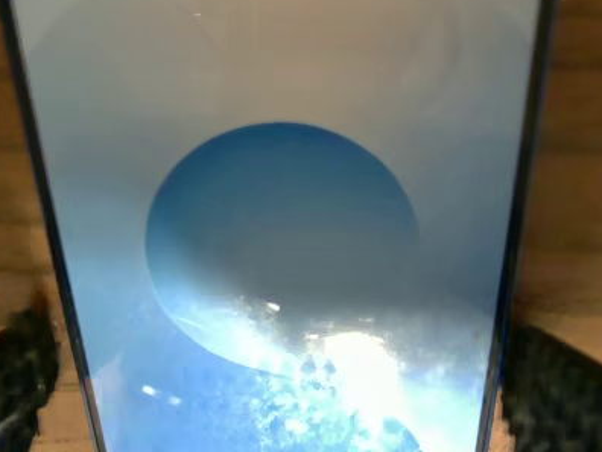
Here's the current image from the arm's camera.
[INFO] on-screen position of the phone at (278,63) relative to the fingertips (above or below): above
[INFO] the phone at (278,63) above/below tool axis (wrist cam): 6 cm up
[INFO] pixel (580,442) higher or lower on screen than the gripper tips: lower
